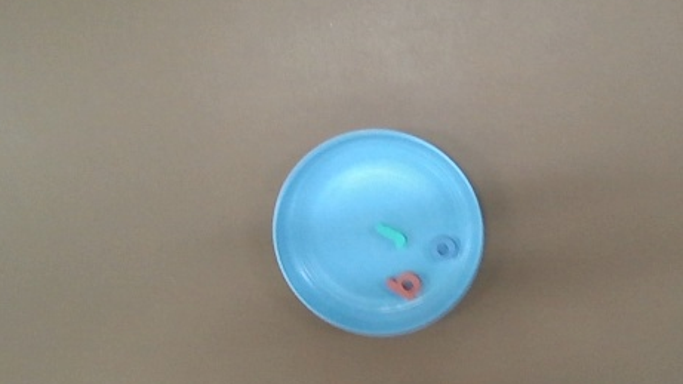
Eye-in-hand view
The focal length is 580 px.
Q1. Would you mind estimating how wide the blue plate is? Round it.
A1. 20 centimetres

